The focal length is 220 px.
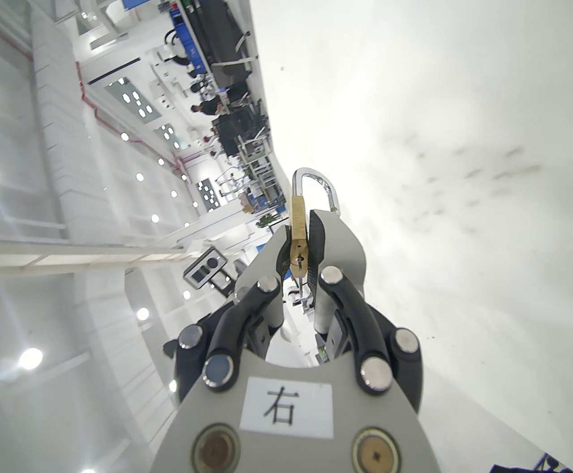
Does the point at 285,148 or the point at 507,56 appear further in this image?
the point at 285,148

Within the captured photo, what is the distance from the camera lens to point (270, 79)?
36.0cm

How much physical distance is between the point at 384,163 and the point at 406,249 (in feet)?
0.30

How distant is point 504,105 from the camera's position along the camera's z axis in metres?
0.08

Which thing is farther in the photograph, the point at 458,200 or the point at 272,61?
the point at 272,61

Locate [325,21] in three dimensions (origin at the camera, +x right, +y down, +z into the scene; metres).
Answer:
(0.029, -0.158, 0.160)

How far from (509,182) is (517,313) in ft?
0.29

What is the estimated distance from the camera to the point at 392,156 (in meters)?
0.17

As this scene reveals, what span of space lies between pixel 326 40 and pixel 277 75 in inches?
6.59

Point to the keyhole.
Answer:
(300,260)

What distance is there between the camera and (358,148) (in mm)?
209

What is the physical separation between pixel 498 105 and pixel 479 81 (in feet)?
0.04

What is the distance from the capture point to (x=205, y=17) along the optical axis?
2.23 meters

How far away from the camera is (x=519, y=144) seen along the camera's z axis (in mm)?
83

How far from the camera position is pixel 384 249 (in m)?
0.27

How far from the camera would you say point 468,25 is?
0.08 meters

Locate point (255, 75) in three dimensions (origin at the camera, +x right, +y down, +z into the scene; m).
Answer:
(-0.599, -2.673, 3.796)
